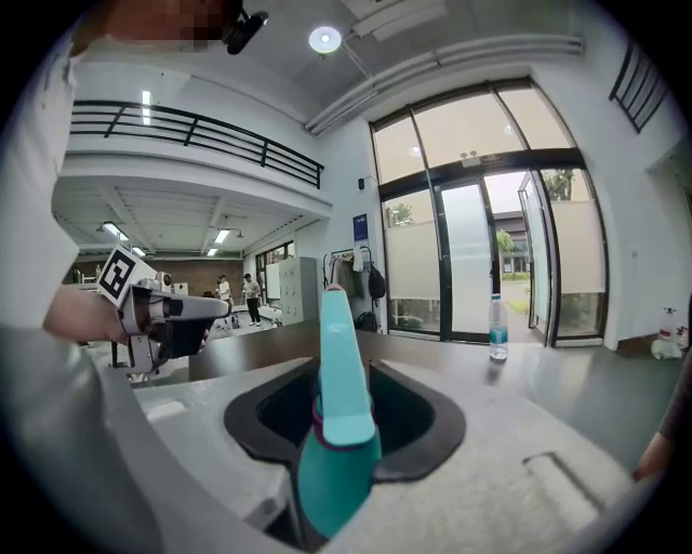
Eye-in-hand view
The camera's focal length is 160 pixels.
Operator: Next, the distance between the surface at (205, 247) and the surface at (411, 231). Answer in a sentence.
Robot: I get 19.1 feet.
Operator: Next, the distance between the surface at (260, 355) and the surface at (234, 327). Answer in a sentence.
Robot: I get 15.2 feet.
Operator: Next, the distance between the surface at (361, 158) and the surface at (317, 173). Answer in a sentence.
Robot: I get 3.5 feet.
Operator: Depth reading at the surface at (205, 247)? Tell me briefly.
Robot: Looks like 13.8 feet.
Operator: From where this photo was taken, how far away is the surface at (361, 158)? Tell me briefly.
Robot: Somewhere near 8.7 feet.
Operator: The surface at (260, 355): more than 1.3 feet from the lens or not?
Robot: Yes
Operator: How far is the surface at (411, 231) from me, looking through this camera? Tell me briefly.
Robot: 8.2 feet, roughly.
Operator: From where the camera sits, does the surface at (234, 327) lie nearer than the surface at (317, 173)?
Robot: No
